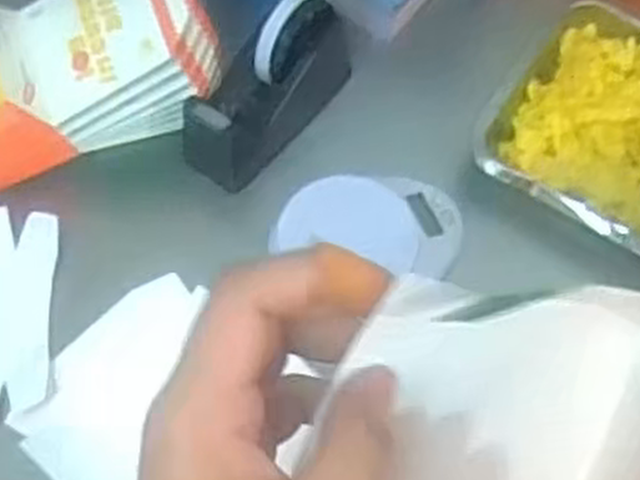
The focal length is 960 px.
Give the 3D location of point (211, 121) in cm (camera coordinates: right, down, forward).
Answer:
(-8.3, -9.0, 74.2)

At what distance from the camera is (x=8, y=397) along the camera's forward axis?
69.5cm

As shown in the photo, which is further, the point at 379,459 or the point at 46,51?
the point at 46,51

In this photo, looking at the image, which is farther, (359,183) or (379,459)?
(359,183)

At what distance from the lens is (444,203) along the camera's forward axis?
0.776m

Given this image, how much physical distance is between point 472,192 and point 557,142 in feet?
0.259

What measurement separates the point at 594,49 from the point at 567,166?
0.340 ft

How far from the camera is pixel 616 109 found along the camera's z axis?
803mm

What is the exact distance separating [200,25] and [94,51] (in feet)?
0.276

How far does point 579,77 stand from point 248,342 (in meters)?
0.603

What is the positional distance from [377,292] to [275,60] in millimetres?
496

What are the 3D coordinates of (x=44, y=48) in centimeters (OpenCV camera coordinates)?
(-21.5, -14.9, 75.2)

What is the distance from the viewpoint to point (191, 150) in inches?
30.98

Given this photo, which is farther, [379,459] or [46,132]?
[46,132]

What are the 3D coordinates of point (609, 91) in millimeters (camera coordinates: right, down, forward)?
(236, -120, 805)

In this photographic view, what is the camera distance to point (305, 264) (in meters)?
0.284

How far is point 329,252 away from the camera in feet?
0.937

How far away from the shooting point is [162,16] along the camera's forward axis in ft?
2.375

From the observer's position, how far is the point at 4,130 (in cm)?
72.0

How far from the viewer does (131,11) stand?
73.6cm

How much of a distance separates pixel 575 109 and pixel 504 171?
94mm
